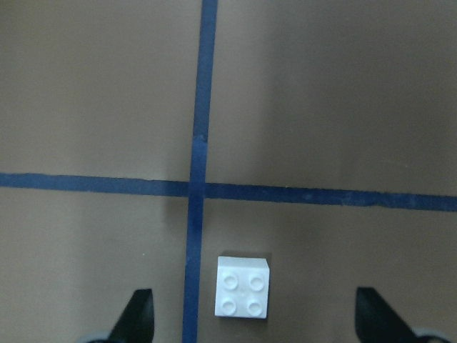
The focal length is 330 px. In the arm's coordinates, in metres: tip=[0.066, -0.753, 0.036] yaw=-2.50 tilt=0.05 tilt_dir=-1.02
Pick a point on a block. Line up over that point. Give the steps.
Block: at (243, 278)
Spot straight below the gripper: (252, 273)
Error right in the image ≈ -0.005 m
Error up in the image ≈ -0.002 m
Image right, in the arm's axes = (cos(yaw), sin(yaw)) = (cos(-2.50), sin(-2.50)) = (-0.801, -0.598)
Image up, in the arm's axes = (-sin(yaw), cos(yaw)) = (0.598, -0.801)
Move = error right × image right + error up × image up = -0.005 × (-0.801, -0.598) + (-0.002) × (0.598, -0.801) = (0.003, 0.005) m
Goal = tip + move = (0.066, -0.753) + (0.003, 0.005) = (0.069, -0.748) m
Length of the move = √(0.003² + 0.005²) = 0.006 m
Already lined up (within 0.02 m)? 0.006 < 0.02, so yes
